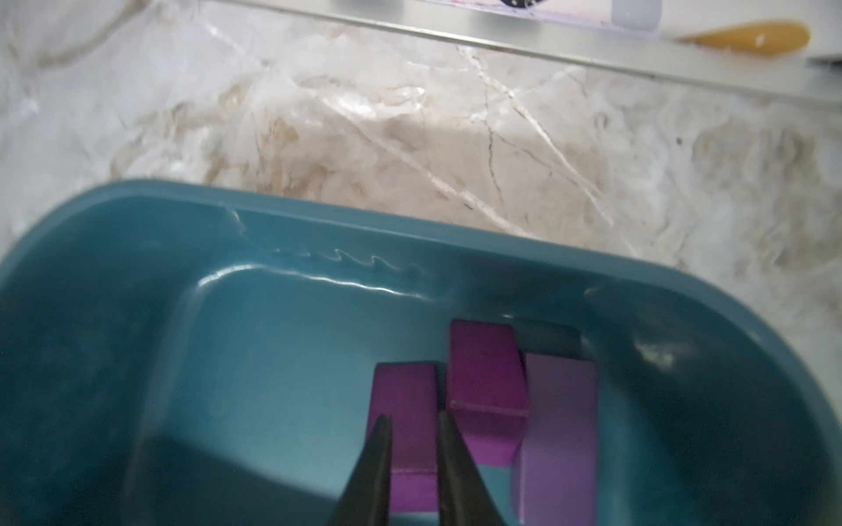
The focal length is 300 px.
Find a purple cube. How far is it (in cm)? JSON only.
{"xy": [404, 397], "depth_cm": 12.7}
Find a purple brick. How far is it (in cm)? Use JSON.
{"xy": [554, 470], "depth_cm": 11.3}
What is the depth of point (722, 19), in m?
0.163
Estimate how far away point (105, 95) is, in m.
0.184
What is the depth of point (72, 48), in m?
0.192
